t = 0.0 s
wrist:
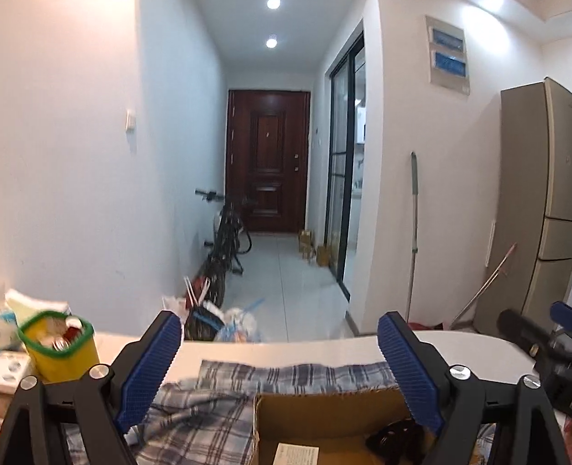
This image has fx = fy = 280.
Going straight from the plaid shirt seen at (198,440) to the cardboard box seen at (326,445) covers 6.3 in.
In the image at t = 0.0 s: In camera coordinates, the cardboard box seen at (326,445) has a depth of 10.6 in.
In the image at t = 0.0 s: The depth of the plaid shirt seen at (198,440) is 10.6 in.
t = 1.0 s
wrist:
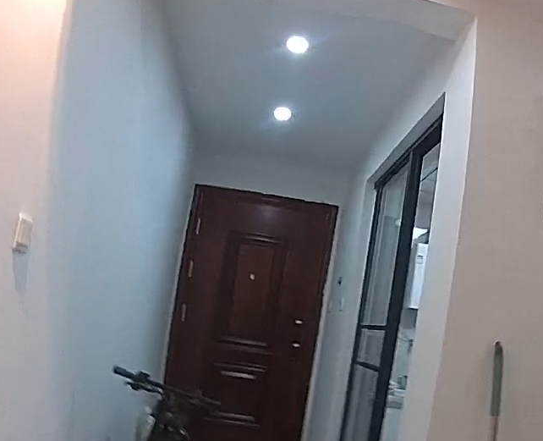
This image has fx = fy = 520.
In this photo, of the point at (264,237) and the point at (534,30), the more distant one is the point at (264,237).
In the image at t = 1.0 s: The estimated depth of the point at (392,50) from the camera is 88.6 in.
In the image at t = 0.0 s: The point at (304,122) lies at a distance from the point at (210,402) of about 157.5 in.
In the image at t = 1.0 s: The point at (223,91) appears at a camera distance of 123.8 in.
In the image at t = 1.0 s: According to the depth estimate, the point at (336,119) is 127.9 in from the camera.
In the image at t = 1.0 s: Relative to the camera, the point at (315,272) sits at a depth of 166.3 in.
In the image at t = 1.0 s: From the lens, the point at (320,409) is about 141.3 in away.
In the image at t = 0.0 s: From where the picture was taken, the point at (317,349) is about 19.4 in away.
